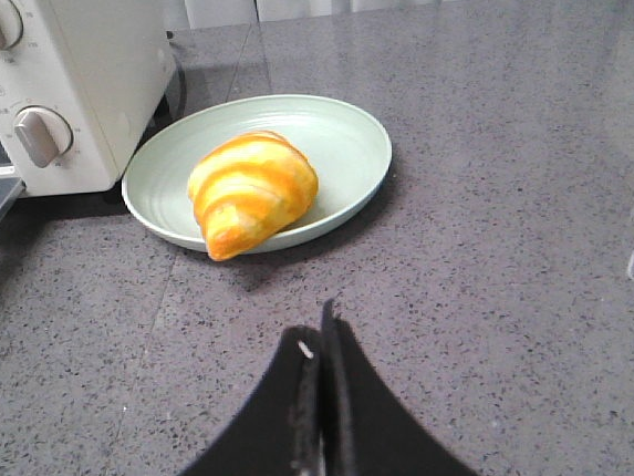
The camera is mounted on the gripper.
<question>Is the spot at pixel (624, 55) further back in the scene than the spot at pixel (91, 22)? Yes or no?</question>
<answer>yes</answer>
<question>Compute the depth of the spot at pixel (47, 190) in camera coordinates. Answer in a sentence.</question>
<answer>The spot at pixel (47, 190) appears at a camera distance of 15.1 inches.</answer>
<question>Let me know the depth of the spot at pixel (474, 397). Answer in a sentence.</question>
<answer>The camera is separated from the spot at pixel (474, 397) by 10.3 inches.</answer>
